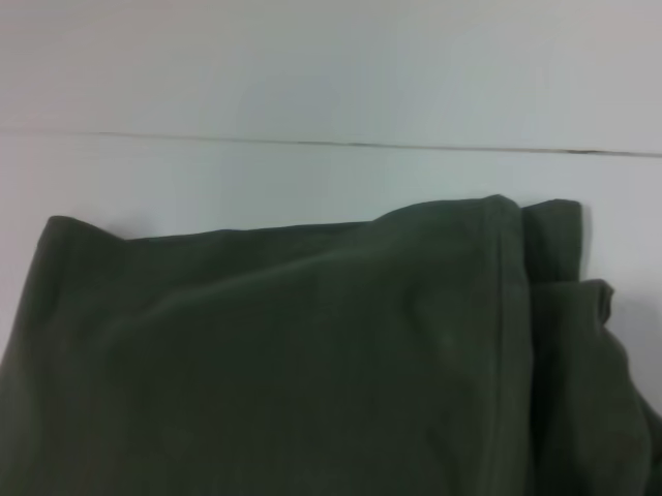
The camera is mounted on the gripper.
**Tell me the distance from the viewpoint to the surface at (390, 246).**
about 0.282 m

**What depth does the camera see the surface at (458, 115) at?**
about 0.334 m

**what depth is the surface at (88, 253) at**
about 0.332 m

